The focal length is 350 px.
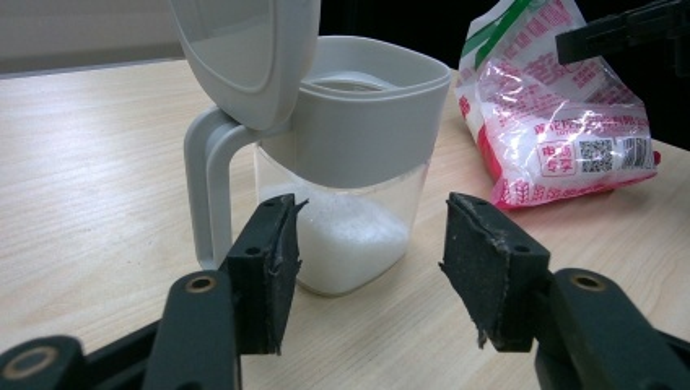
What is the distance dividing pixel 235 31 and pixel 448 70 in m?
0.09

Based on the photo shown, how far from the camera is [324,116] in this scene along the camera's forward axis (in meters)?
0.12

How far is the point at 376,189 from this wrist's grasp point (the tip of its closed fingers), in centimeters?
2.9

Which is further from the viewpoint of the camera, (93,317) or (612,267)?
(612,267)

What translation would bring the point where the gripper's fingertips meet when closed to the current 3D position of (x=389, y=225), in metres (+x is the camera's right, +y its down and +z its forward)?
(0.011, 0.007, 0.052)

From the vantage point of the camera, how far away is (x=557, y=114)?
0.858ft

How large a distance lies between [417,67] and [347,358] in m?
0.13

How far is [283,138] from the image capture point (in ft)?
0.43

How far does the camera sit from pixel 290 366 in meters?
0.15

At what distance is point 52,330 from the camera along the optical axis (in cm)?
15.1

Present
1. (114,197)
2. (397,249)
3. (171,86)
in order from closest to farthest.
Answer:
(397,249)
(114,197)
(171,86)

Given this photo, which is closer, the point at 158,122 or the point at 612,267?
the point at 612,267

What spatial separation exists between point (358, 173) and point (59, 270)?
0.16 m

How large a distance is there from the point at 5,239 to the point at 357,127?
205 millimetres

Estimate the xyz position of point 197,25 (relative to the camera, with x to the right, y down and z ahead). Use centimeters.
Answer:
(-4.7, -5.4, 11.2)

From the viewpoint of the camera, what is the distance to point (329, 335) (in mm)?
159

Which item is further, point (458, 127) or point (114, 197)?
point (458, 127)

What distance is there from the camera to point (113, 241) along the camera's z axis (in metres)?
0.20

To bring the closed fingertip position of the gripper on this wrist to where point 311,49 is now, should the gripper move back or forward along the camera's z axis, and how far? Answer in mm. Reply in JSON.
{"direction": "back", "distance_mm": 25}

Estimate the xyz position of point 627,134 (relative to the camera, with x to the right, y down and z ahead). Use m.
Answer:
(0.204, -0.044, 0.253)

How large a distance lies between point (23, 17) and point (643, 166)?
1.72 meters

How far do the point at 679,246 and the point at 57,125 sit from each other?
0.47m

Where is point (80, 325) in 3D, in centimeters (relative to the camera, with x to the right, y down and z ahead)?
(-11.6, 5.7, 15.4)

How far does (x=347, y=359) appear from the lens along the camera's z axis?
0.15m

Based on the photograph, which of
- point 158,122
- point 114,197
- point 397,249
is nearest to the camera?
point 397,249

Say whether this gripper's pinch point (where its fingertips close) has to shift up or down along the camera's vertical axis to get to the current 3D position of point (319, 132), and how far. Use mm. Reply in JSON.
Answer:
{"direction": "up", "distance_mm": 29}

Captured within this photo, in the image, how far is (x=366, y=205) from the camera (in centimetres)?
14.8
